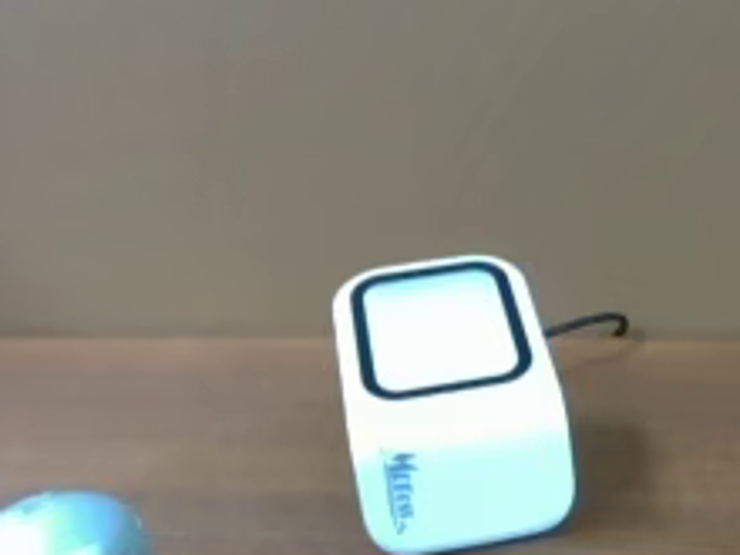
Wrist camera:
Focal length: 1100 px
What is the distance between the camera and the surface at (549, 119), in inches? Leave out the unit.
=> 24
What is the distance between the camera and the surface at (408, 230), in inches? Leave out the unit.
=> 26
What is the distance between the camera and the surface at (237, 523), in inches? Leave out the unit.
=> 20
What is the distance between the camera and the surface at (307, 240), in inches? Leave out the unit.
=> 27
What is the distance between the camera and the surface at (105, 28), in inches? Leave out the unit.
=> 27
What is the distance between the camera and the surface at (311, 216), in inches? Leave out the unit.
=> 27
